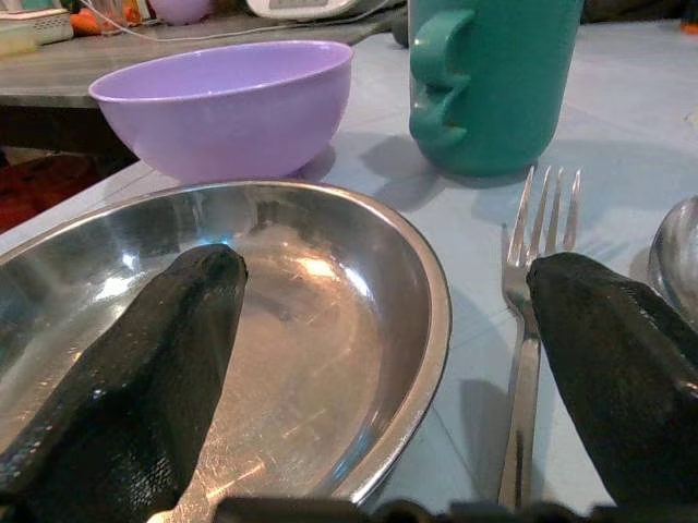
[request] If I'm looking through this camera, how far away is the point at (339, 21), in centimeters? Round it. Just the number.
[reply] 74
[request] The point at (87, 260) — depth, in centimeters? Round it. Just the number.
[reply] 17
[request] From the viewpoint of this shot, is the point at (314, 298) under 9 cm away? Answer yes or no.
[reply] No.
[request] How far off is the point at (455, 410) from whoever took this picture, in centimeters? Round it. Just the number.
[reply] 12
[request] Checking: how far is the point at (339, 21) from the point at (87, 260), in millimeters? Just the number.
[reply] 693
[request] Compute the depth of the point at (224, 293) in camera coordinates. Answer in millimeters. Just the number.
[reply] 85
